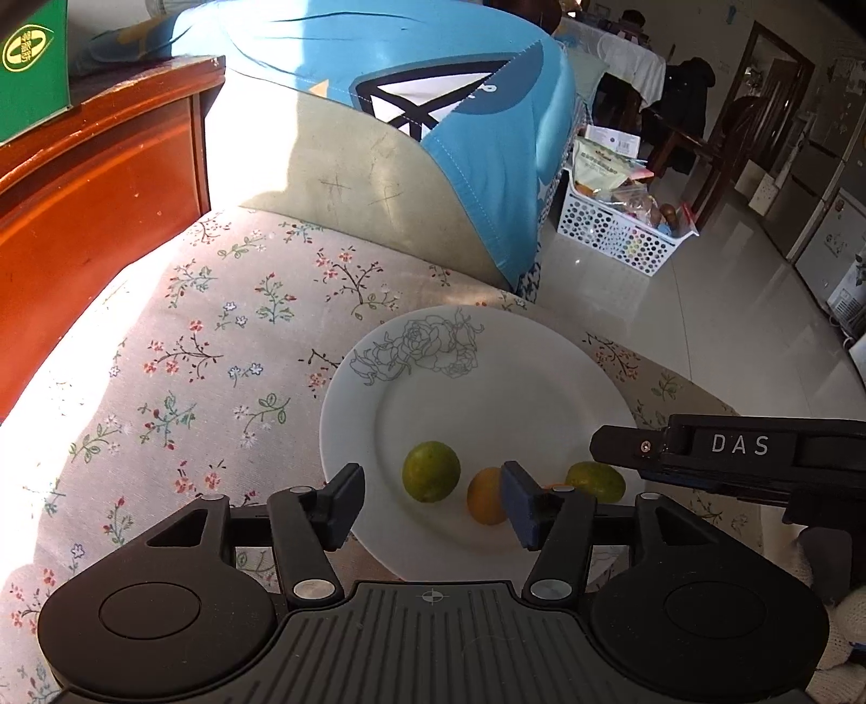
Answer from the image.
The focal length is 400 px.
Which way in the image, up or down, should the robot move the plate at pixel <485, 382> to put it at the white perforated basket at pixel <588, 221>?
up
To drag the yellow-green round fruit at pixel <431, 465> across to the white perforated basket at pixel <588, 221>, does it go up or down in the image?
up
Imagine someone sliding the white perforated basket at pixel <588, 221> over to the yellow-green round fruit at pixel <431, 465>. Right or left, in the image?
left
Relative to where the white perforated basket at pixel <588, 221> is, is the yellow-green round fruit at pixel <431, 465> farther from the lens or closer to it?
closer
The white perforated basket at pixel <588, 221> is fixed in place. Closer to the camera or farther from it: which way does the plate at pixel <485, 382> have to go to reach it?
farther
